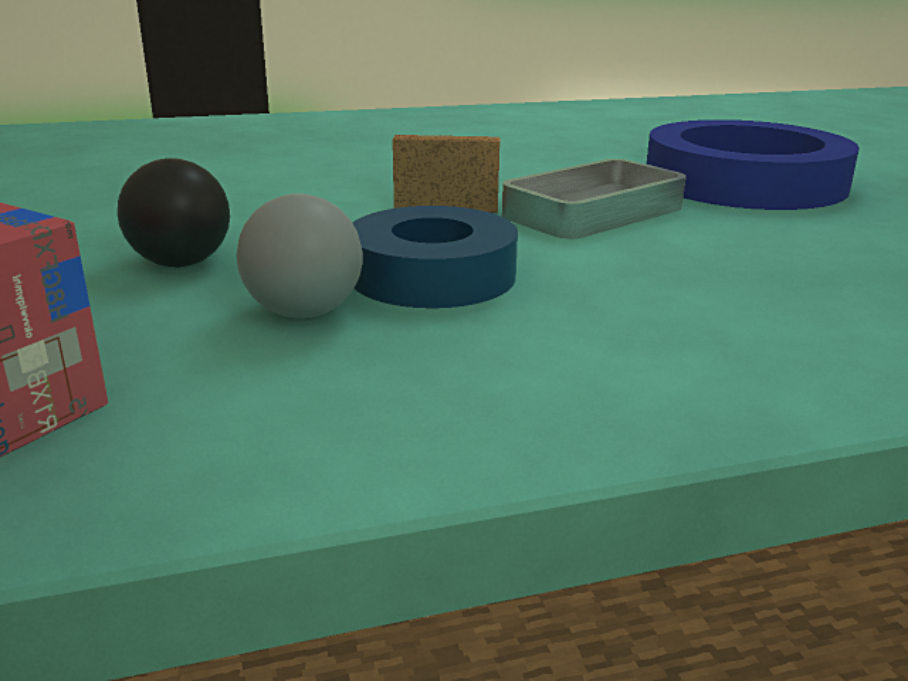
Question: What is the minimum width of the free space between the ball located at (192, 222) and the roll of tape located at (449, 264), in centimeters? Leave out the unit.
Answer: 4.9

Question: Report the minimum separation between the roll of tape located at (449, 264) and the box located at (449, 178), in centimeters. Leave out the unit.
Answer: 5.4

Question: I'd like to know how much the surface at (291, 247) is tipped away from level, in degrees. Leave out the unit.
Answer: 63

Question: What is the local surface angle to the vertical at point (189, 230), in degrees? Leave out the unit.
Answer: 4

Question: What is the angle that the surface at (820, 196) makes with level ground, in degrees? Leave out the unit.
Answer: 90

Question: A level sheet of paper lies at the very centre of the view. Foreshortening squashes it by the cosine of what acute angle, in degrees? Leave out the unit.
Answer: 65

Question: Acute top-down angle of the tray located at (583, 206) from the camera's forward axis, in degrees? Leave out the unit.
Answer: 51

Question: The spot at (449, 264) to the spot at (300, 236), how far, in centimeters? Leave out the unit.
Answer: 5.6

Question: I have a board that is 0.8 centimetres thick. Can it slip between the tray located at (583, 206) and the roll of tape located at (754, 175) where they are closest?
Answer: Yes

